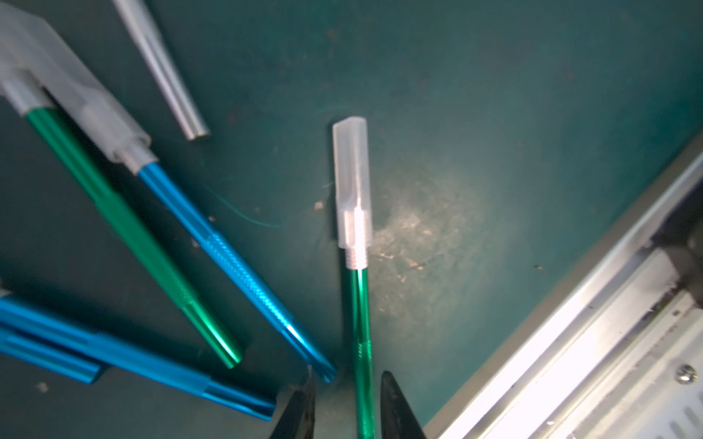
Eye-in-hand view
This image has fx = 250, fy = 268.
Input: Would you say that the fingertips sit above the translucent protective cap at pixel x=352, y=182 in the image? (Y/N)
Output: N.
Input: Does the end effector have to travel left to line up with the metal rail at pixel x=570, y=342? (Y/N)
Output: N
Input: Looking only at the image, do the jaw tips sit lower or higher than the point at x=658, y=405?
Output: In the image, the jaw tips appear higher than the point at x=658, y=405.
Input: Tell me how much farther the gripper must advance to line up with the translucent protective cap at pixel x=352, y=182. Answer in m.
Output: 0.023 m in the pointing direction.
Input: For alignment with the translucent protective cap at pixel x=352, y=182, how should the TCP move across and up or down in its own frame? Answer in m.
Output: Shift 0.001 m right and 0.064 m up.
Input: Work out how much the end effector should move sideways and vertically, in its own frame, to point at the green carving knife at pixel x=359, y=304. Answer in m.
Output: It's 0.004 m right and 0.025 m up in the gripper's frame.
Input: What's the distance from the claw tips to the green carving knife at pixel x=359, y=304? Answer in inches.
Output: About 1.0 in straight-line.
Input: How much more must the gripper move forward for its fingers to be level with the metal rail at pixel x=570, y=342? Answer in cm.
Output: About 2.0 cm.
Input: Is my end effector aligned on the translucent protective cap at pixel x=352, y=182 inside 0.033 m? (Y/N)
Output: N
